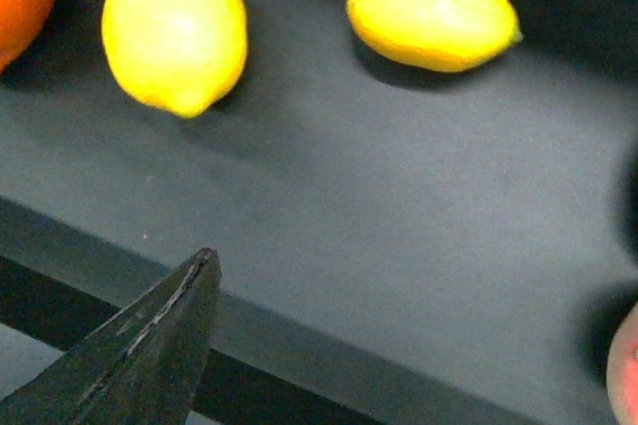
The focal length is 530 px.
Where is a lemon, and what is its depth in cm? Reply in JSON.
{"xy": [172, 13], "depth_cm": 24.0}
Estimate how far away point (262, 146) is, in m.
0.283
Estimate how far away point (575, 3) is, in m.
0.292
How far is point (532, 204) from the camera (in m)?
0.269
